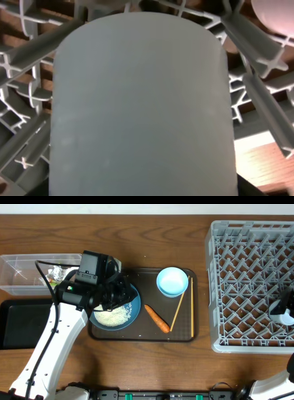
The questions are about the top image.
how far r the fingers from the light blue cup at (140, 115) 1.9in
